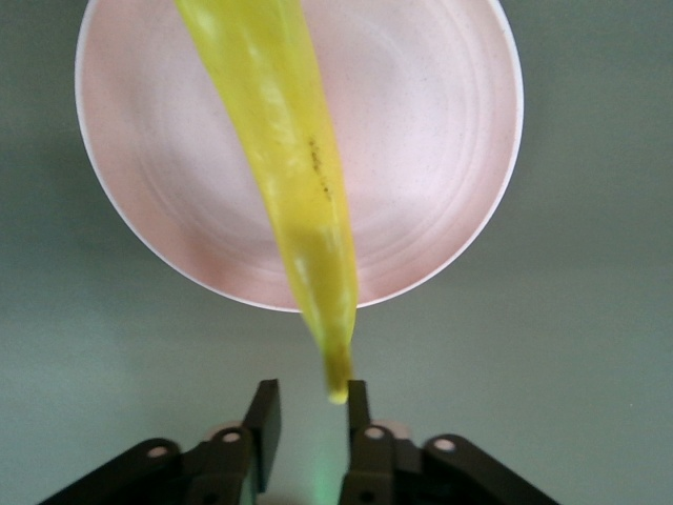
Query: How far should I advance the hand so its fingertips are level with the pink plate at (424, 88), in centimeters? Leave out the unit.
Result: 3.7
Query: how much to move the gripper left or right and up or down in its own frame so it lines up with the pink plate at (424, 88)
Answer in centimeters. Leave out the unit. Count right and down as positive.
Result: [5.0, -13.2]
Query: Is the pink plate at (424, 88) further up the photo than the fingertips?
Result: yes
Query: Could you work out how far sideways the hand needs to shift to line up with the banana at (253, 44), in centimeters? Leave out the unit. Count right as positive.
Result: -1.9
